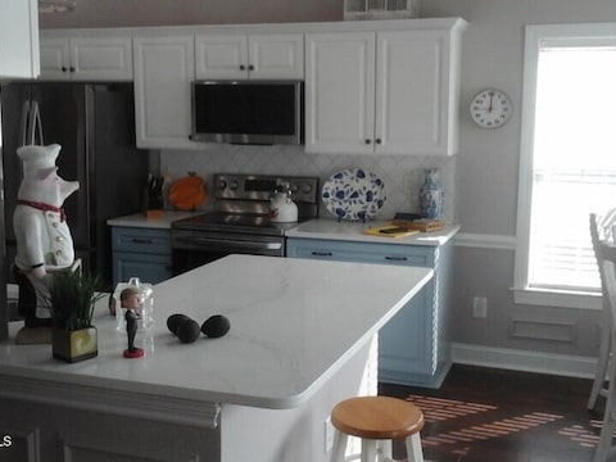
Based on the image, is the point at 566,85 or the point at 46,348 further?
the point at 566,85

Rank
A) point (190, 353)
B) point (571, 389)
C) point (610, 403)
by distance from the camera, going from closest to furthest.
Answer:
point (190, 353) → point (610, 403) → point (571, 389)

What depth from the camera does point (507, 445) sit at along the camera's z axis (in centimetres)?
363

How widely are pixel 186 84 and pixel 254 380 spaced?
3.39 meters

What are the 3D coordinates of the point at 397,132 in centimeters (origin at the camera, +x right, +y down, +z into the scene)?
(51, -56, 443)

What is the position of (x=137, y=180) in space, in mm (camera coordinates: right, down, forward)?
(-1115, -332, 5158)

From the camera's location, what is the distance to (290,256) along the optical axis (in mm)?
4452

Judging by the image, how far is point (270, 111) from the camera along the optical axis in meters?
4.62

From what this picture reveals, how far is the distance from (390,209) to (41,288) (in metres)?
3.18

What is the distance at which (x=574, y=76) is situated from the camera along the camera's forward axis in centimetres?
448

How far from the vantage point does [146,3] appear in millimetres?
5215

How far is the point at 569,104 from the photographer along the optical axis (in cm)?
452

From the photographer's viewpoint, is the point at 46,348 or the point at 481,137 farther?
the point at 481,137

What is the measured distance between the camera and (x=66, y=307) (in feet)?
5.90

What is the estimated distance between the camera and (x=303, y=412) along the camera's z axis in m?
2.43

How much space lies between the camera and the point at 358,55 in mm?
4437

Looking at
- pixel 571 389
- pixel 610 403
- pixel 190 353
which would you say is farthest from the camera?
pixel 571 389

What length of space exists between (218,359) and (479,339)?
127 inches

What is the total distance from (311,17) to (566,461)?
2938 mm

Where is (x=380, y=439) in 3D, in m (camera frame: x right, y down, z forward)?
(0.21, 0.60, 2.27)

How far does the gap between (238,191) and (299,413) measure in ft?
9.50

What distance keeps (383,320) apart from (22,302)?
980 mm
